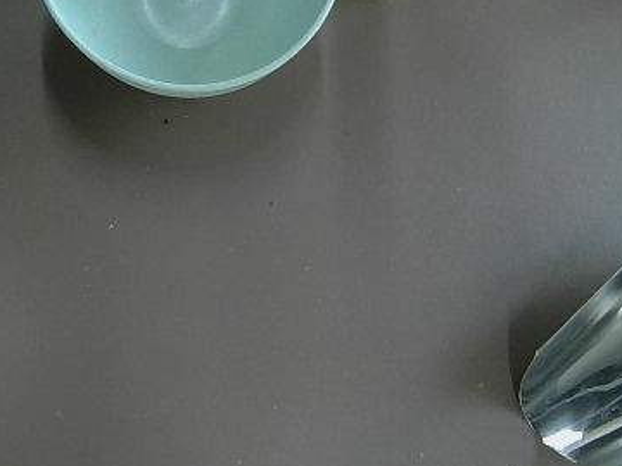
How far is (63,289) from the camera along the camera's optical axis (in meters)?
0.366

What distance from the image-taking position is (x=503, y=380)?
0.394 m

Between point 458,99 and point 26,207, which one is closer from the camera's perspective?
point 26,207

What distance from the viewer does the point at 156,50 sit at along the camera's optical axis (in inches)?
14.79

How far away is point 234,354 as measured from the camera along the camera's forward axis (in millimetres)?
375

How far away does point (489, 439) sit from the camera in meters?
0.389

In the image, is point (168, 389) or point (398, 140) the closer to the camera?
point (168, 389)

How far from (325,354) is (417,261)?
0.209 feet

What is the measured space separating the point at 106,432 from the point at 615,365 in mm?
234

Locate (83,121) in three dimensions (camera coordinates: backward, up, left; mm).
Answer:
(-378, 54, 110)

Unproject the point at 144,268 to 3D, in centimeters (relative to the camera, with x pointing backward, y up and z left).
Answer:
(-37.3, -1.7, 7.9)

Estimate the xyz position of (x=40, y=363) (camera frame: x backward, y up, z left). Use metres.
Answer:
(-0.359, -0.061, 0.125)

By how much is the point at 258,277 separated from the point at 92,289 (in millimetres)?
79

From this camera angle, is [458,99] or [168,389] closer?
[168,389]

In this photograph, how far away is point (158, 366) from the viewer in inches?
14.49

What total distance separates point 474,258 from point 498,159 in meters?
0.051

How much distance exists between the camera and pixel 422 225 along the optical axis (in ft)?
1.306

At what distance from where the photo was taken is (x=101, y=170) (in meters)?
0.376

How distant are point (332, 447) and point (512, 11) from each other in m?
0.236

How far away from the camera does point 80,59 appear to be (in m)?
0.382

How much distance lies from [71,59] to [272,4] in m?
0.101
